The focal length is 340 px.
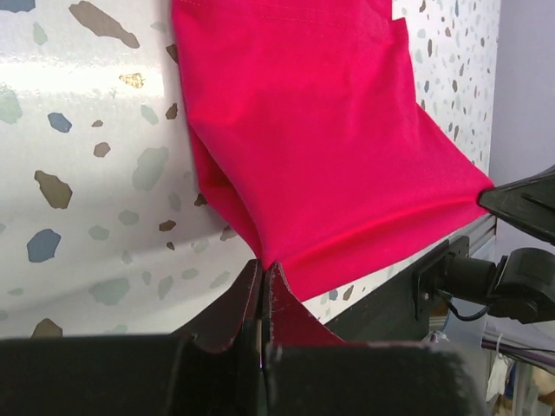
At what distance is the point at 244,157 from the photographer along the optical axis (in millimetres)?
189

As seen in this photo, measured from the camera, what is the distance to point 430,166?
0.879ft

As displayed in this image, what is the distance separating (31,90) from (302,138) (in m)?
0.146

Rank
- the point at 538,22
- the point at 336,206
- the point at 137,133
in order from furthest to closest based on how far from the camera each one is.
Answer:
the point at 538,22 → the point at 336,206 → the point at 137,133

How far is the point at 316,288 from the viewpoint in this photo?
0.172 m

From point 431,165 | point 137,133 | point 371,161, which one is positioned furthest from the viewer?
point 431,165

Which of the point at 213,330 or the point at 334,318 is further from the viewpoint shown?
the point at 334,318

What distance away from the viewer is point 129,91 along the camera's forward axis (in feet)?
0.562

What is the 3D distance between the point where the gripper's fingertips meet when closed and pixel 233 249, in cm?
8.6

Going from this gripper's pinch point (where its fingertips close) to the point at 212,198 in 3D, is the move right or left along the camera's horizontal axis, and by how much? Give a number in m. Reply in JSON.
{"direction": "left", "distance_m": 0.034}

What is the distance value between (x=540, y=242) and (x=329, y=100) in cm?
62.7

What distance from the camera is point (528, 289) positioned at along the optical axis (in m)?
0.392

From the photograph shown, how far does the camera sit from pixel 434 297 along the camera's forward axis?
488 mm

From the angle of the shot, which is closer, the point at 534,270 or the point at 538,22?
the point at 534,270

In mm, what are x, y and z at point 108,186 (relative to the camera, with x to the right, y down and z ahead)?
(-88, -12, 170)

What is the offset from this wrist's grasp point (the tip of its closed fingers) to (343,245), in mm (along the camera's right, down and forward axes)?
(42, -5, 42)

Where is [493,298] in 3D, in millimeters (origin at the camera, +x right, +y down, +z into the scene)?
(268, 112, 426)

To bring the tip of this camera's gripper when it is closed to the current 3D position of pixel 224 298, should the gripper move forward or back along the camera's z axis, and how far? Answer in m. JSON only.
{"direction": "back", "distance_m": 0.049}

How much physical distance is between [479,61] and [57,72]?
1.958 ft

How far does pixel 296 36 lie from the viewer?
240mm

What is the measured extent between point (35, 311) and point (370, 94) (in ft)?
0.906

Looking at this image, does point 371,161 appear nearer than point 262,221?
No

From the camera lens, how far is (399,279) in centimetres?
41.9

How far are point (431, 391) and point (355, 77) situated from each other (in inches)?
11.37

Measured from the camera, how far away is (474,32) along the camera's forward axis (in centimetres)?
50.7

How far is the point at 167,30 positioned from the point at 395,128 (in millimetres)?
186

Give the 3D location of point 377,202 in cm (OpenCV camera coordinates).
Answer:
(6.1, -0.5, 21.7)
